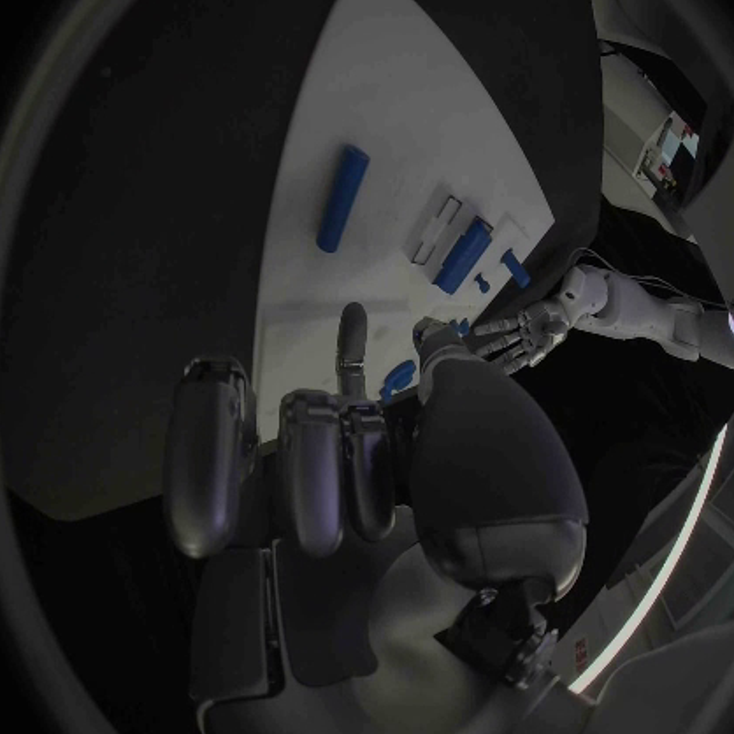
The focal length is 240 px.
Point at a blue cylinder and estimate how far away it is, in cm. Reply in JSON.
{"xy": [353, 162], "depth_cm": 10.1}
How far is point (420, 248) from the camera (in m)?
0.194
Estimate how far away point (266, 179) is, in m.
0.095
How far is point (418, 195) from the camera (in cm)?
15.4
